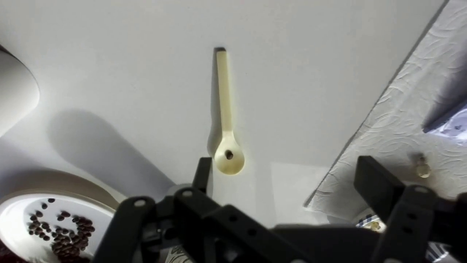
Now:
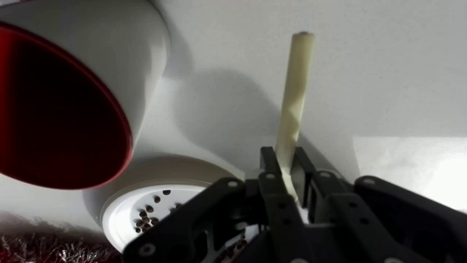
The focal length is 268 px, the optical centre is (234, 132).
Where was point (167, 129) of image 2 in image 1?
[45, 149]
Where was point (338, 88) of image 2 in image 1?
[166, 131]
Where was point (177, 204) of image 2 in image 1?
[62, 211]
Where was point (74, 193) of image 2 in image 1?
out of view
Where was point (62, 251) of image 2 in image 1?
out of view
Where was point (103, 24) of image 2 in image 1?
out of view
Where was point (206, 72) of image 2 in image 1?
[68, 111]
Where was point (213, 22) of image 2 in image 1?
[67, 78]
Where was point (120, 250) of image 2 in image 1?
[13, 250]
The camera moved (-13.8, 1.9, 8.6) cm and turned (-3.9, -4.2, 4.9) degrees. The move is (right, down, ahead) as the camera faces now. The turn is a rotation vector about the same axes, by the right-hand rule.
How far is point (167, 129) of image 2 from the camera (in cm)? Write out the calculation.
Match in image 1: (45, 149)
Lens distortion: small
With the camera's turn undone = (45, 149) rotated by (3.9, 4.2, -4.9) degrees = (75, 145)
Shift in x = 75 − 167 = -92 px
Pixels from centre = 75 − 234 = -159 px
Depth = (focal length × move right − pixels from centre × move ahead) ÷ shift = (268 × (-13.8) − (-159) × 8.6) ÷ (-92) = (-3698.4 − (-1367.4)) ÷ (-92) = -2331 ÷ (-92) = 25.3 cm
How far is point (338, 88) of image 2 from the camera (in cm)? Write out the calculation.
Match in image 1: (166, 131)
Lens distortion: small
With the camera's turn undone = (166, 131) rotated by (3.9, 4.2, -4.9) degrees = (186, 118)
Shift in x = 186 − 338 = -152 px
Pixels from centre = 186 − 234 = -48 px
Depth = (focal length × move right − pixels from centre × move ahead) ÷ shift = (268 × (-13.8) − (-48) × 8.6) ÷ (-152) = (-3698.4 − (-412.8)) ÷ (-152) = -3285.6 ÷ (-152) = 21.6 cm
